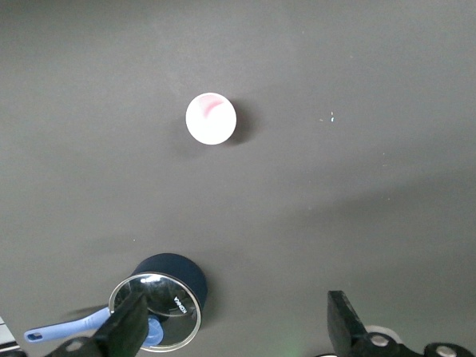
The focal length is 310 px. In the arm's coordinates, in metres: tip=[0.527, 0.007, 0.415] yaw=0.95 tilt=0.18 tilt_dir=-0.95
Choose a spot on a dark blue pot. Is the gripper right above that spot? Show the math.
Dark blue pot: at (169, 288)
Where the gripper would land: (265, 170)
Offset right in the picture ≈ -0.173 m
Offset up in the picture ≈ -0.197 m
Picture right, in the arm's axes = (cos(yaw), sin(yaw)) = (cos(0.95), sin(0.95)) = (0.582, 0.813)
Picture up, in the arm's axes = (-sin(yaw), cos(yaw)) = (-0.813, 0.582)
Move = offset right · picture right + offset up · picture up = -0.173 · (0.582, 0.813) + (-0.197) · (-0.813, 0.582) = (0.059, -0.255) m
Goal = tip + move = (0.527, 0.007) + (0.059, -0.255) = (0.586, -0.248) m
Length of the move = √(0.059² + (-0.255)²) = 0.262 m
Lined up (within 0.02 m)? 0.262 ≥ 0.02, so no
